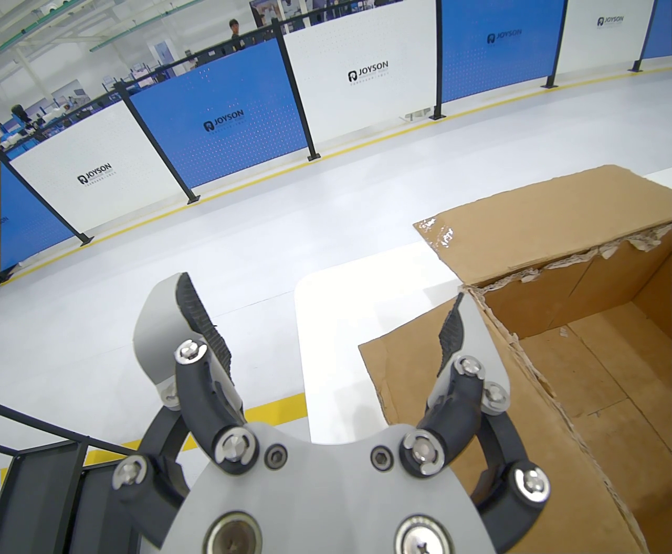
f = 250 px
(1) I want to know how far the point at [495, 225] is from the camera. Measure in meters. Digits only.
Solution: 0.27
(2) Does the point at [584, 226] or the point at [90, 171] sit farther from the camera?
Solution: point at [90, 171]
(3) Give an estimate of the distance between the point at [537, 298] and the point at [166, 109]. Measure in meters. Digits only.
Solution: 2.98
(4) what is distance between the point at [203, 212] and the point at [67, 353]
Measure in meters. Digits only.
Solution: 1.56
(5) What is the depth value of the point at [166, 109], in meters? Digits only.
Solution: 2.17
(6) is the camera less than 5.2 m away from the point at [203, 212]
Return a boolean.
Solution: True
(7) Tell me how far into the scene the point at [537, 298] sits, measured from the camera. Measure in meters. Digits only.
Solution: 0.27
